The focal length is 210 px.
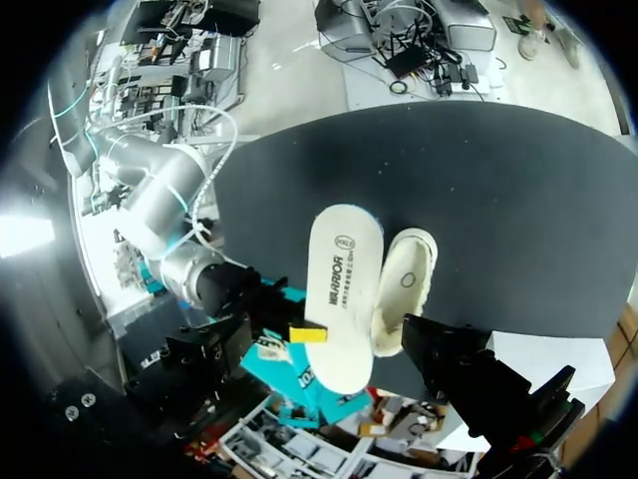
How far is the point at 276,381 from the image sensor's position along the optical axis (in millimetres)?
529

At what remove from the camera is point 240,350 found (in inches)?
3.76

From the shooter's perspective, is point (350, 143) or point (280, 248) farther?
point (280, 248)

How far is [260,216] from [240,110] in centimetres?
149.0

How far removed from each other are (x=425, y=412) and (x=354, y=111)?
72.88 inches

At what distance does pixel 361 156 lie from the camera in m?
0.324

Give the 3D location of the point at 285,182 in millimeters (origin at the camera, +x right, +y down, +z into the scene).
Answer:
(-92, -140, 429)

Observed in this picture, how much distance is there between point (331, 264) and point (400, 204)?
0.193m

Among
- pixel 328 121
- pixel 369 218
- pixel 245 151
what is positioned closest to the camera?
pixel 369 218

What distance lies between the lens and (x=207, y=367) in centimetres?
6.3

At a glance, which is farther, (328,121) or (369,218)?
(328,121)

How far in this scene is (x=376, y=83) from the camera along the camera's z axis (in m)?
0.767

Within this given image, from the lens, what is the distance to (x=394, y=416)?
131.5 cm

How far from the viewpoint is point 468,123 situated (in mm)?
213

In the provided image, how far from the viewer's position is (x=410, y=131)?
0.266 m

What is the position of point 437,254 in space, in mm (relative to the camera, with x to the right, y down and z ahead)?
(175, 12, 307)

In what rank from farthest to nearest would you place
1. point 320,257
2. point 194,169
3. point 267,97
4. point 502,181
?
point 267,97 → point 194,169 → point 502,181 → point 320,257

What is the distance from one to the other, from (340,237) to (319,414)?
1.812 meters

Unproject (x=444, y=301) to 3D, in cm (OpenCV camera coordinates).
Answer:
(20.6, 9.7, 32.6)

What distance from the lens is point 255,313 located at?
0.230 m

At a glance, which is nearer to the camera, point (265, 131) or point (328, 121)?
point (328, 121)

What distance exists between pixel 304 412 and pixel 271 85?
2.578 metres

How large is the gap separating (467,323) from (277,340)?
0.496 meters
